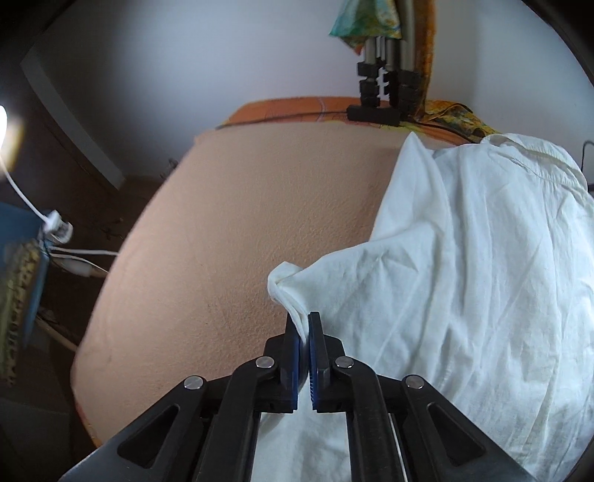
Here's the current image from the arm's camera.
sensor-to-black clamp stand near (382,93) distance: 9.5 inches
camera-nearest of the white garment near (464,278) and the tan table near (241,223): the white garment
the spot at (253,387) depth value: 2.5 inches
farther one between the spot at (361,220) and the spot at (351,67): the spot at (351,67)
